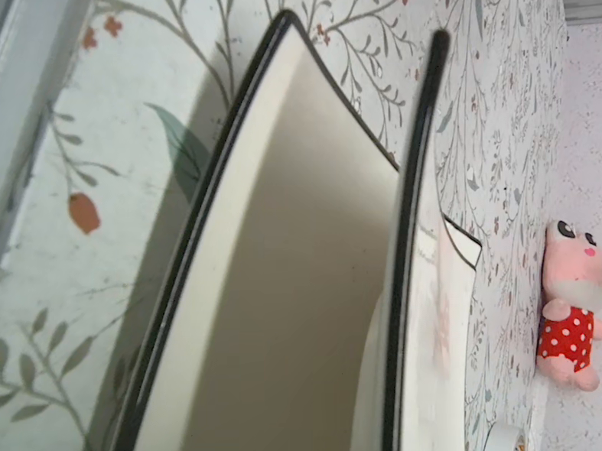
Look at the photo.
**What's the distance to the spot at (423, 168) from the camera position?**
9.7 cm.

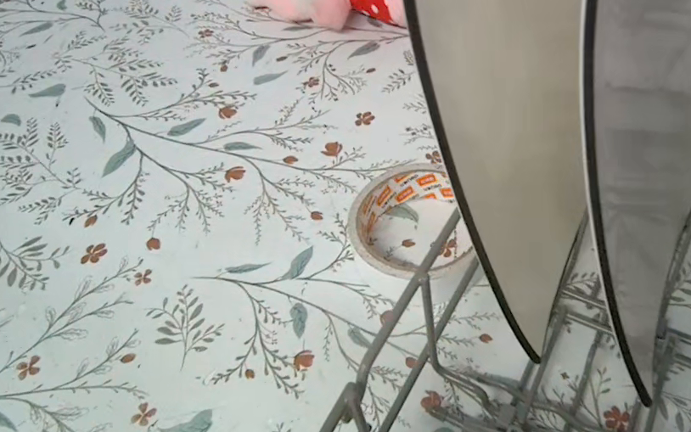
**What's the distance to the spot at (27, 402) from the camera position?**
35.2 cm.

